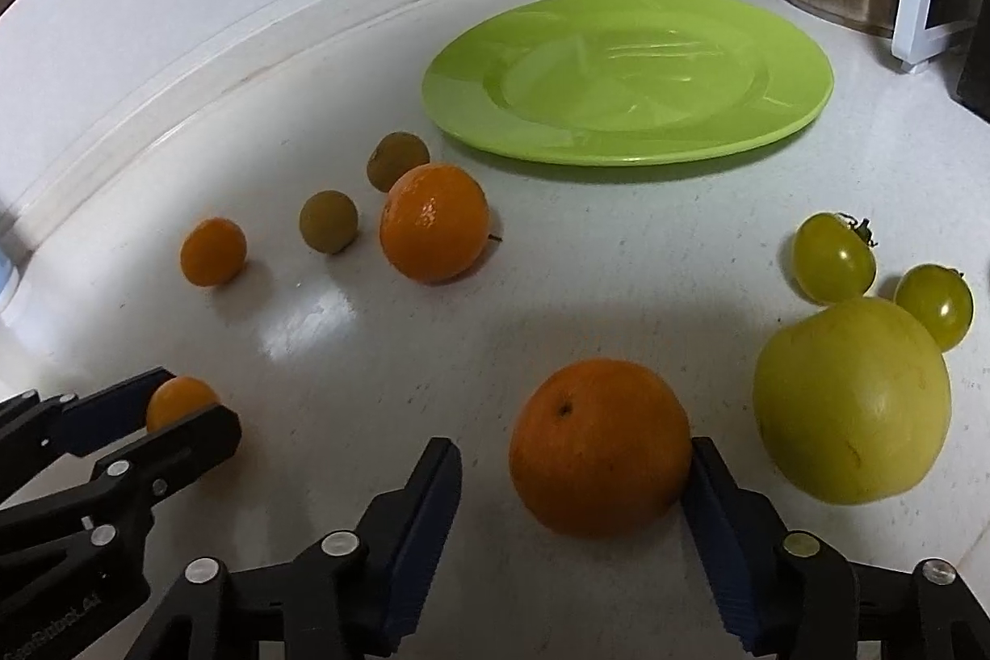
Which way, rightward or leftward in the camera's view, must the larger dimpled round orange at (600,447) be slid to knock into the big pale yellow-green round fruit at (852,401)?
Answer:
rightward
If a scanner moves across this frame left to right, which of the big pale yellow-green round fruit at (852,401) or the larger dimpled round orange at (600,447) gets scanned earlier?
Answer:
the larger dimpled round orange
